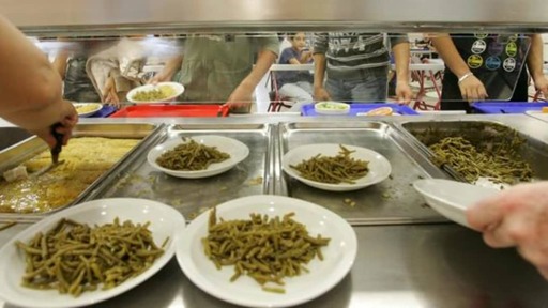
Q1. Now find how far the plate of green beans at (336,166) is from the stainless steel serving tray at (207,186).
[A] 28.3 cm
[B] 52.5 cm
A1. A

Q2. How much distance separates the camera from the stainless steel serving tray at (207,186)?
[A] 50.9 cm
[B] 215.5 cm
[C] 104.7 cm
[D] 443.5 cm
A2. C

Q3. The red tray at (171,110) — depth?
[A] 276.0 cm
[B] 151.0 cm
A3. B

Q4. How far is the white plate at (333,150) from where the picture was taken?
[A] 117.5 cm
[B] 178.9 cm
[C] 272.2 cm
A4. A

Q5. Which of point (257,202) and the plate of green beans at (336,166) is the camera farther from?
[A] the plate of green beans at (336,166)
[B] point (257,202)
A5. A

